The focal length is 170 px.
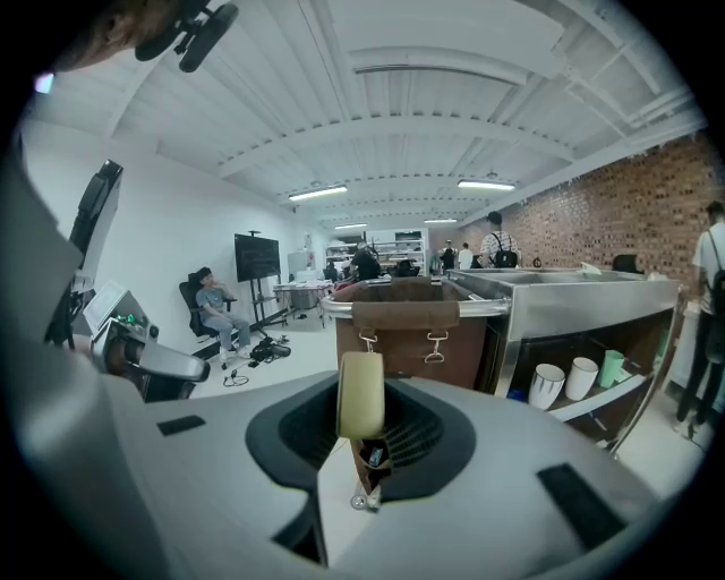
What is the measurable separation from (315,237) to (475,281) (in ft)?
16.916

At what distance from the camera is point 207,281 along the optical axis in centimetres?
198.7

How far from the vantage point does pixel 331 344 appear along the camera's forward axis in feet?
8.616

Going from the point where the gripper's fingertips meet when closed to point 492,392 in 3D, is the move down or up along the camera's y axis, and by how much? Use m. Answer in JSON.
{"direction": "down", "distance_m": 0.132}

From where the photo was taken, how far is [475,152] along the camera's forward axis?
1.955 metres

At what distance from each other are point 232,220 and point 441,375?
3.829 metres

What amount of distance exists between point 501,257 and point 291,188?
4100 millimetres

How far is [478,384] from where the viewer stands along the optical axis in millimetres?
256

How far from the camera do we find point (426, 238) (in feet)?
14.411

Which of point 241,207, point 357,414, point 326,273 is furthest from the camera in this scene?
point 326,273

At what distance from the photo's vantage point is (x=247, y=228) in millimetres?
3041

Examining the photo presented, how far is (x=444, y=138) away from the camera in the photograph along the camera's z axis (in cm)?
183.5

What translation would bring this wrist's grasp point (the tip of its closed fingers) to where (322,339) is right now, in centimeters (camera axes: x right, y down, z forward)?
(-68.4, 87.5, 272.2)

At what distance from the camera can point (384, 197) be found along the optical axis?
12.972ft

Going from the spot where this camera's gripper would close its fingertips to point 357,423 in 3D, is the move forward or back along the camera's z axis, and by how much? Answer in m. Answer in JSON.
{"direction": "back", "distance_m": 0.028}

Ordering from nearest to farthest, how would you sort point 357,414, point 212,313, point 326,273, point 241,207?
point 357,414
point 212,313
point 241,207
point 326,273

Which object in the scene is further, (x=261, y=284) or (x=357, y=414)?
(x=261, y=284)

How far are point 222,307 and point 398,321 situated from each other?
2.940 m

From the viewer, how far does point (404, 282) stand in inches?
25.24

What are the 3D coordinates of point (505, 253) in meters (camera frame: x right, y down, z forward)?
(1.652, -0.376, 1.593)

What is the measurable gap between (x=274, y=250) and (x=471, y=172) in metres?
4.433

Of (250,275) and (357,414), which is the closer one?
(357,414)

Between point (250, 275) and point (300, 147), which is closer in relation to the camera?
point (300, 147)

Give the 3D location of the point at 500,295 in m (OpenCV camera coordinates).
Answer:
(0.227, 0.015, 0.234)

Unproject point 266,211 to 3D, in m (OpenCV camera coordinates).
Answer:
(-2.287, -1.792, 3.574)

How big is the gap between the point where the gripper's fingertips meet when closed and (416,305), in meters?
0.161

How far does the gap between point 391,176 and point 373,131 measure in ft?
4.360
